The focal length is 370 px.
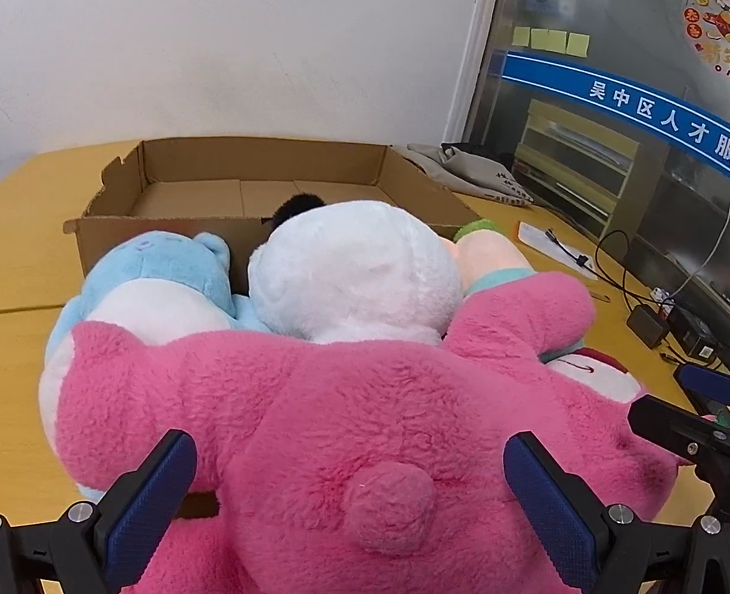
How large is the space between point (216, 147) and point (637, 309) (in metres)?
0.662

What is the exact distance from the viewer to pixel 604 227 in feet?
2.405

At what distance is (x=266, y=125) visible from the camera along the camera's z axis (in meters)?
0.880

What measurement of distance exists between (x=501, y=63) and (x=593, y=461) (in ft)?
3.780

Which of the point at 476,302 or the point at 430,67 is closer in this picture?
the point at 476,302

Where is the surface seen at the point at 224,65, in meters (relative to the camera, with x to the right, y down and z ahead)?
(-0.336, -0.579, 0.750)

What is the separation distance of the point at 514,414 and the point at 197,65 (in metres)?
0.976

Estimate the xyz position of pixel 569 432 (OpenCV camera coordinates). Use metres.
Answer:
(0.088, 0.056, 0.136)

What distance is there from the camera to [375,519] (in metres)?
0.077

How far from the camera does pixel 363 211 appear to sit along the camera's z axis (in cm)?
24.0

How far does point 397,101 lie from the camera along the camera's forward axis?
0.947 metres

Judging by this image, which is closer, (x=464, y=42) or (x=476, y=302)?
(x=476, y=302)

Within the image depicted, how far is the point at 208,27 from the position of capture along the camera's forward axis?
67.8cm

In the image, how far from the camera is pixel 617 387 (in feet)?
0.544

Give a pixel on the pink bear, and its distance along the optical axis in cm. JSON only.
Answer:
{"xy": [356, 452], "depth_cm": 9.1}

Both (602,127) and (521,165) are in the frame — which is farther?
(521,165)

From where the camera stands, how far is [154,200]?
17.59 inches

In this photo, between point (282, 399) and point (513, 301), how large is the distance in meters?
0.139
